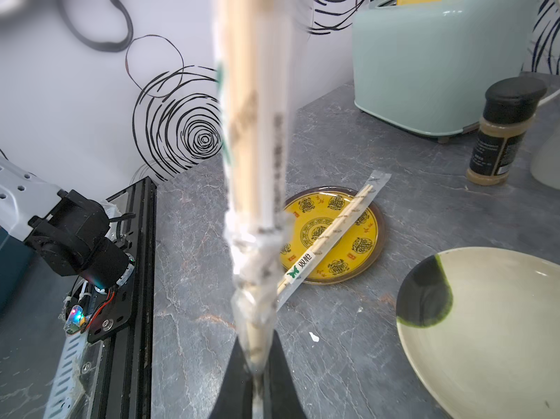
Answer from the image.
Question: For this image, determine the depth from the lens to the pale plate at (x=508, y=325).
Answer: 0.213m, roughly.

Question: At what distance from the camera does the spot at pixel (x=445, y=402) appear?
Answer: 0.181m.

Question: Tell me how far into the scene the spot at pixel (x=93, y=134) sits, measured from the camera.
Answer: The camera is 0.511m from the spot at pixel (x=93, y=134).

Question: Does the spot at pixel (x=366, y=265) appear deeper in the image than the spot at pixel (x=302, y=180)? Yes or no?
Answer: no

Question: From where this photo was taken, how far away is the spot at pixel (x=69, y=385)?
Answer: Around 0.269m.

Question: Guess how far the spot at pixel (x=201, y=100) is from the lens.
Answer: 0.574m or so.

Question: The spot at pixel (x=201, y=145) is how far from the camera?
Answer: 0.627m from the camera.

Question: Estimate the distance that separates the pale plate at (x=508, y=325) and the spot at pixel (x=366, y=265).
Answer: My estimate is 0.112m.

